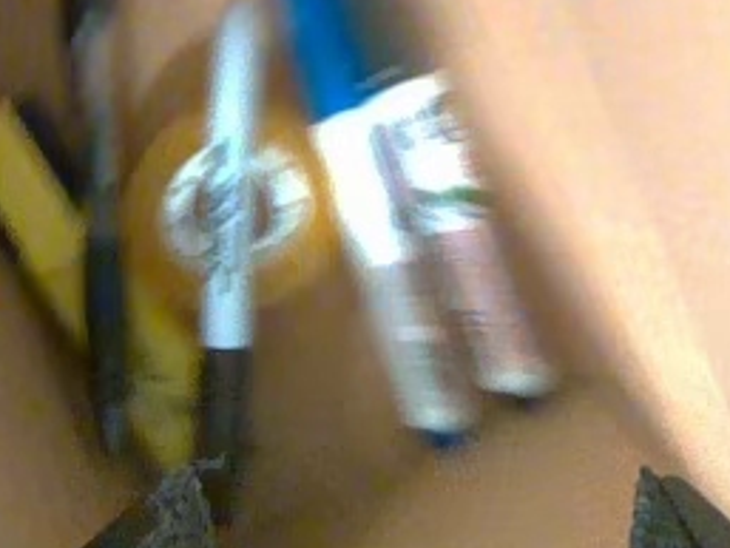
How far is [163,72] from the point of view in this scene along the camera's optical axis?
0.820 feet

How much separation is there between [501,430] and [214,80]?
0.429 ft

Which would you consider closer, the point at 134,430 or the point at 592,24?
the point at 592,24

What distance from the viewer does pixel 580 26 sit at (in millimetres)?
159

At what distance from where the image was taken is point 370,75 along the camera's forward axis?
0.242m

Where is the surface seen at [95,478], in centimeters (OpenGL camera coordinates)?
(-6.8, -5.1, -24.4)

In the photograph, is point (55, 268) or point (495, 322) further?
point (495, 322)

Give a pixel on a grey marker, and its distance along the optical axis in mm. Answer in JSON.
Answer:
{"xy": [478, 288], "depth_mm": 269}

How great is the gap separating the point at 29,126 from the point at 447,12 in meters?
0.116

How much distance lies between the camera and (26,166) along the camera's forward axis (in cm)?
23.8

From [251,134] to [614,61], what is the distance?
109 millimetres

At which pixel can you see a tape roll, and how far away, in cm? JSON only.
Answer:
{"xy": [282, 203], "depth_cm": 24.7}

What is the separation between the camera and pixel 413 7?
0.251 metres

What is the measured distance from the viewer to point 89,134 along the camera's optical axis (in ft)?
0.798

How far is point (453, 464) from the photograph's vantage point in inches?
10.80

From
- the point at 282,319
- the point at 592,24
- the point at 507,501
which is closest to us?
the point at 592,24

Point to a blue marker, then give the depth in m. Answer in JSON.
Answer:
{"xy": [362, 163], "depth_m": 0.246}

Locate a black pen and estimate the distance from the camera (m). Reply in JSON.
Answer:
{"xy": [95, 160], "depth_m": 0.242}

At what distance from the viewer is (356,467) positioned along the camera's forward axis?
11.19 inches

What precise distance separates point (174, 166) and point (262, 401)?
0.076 m

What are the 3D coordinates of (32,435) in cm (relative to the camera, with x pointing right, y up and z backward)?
(-7.6, -3.7, -22.2)
